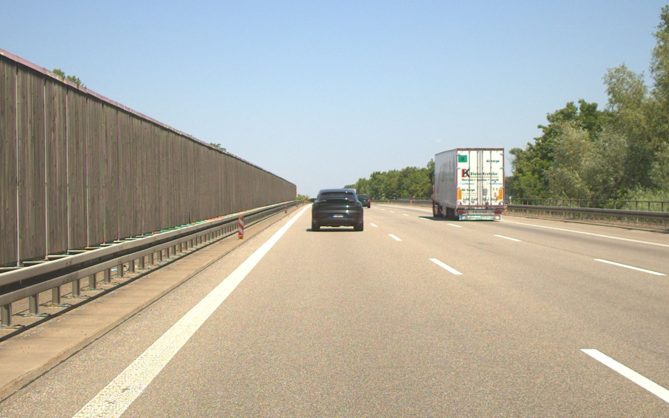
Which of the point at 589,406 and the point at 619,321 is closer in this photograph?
the point at 589,406

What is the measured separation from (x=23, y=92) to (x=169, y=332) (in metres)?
6.07

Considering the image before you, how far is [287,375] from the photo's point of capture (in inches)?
448

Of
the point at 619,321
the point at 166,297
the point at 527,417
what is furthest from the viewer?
the point at 166,297

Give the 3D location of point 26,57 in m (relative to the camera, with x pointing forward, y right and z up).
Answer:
(19.45, -4.39, 2.14)

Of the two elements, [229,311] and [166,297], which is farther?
[166,297]

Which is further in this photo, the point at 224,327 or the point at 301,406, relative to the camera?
the point at 224,327

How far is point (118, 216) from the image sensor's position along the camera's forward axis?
28135mm

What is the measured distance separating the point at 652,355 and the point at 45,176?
1082 cm

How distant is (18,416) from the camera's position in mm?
9268

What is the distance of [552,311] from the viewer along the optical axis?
18.1 meters

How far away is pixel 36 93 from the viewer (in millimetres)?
20249

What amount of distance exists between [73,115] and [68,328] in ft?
30.4

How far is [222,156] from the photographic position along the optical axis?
5420 centimetres

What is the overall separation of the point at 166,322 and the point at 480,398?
659 cm

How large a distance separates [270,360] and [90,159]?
12.9 meters

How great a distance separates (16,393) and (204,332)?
16.6 ft

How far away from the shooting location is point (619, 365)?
40.4 feet

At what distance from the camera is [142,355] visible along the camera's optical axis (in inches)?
499

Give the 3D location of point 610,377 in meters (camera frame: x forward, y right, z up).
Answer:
(11.46, 2.31, -1.40)

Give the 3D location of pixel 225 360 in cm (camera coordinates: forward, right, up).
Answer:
(1243, -99, -136)

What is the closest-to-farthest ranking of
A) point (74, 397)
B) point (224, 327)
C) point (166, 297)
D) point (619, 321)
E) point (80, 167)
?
point (74, 397)
point (224, 327)
point (619, 321)
point (166, 297)
point (80, 167)

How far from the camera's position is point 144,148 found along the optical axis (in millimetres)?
31841
